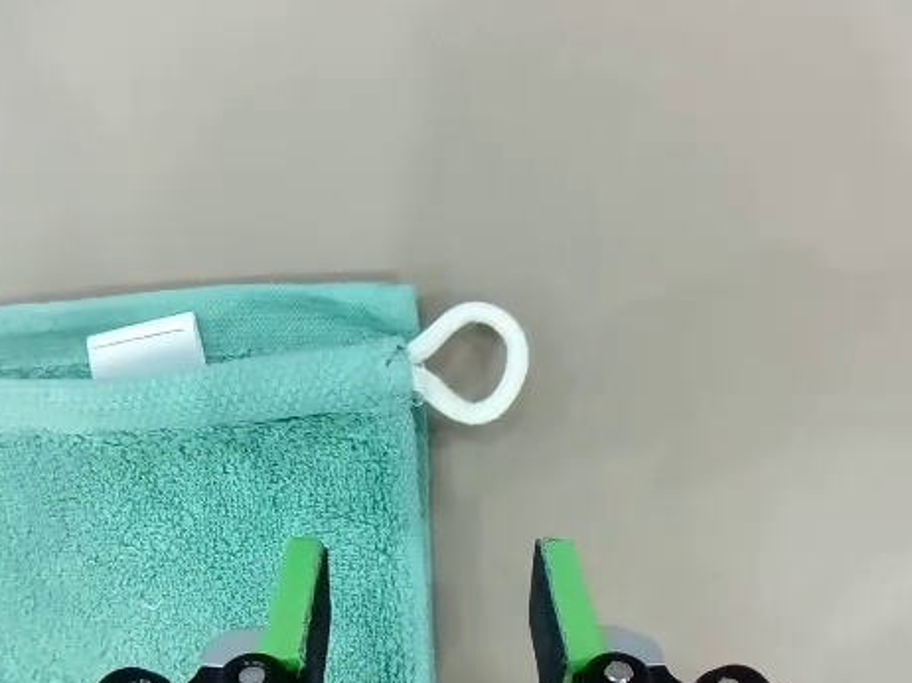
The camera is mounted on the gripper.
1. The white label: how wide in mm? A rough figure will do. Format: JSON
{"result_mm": 13}
